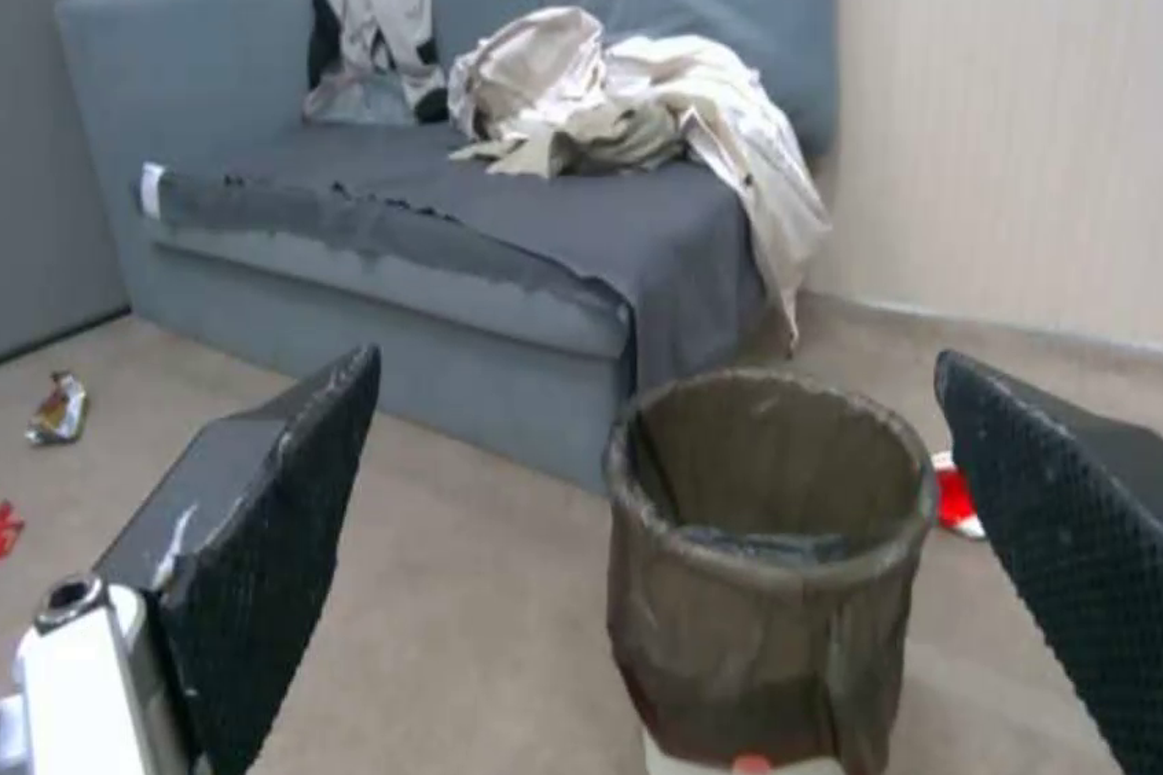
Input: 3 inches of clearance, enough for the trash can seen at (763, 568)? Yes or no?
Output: No
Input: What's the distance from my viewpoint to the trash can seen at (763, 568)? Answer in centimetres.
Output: About 43.0 centimetres
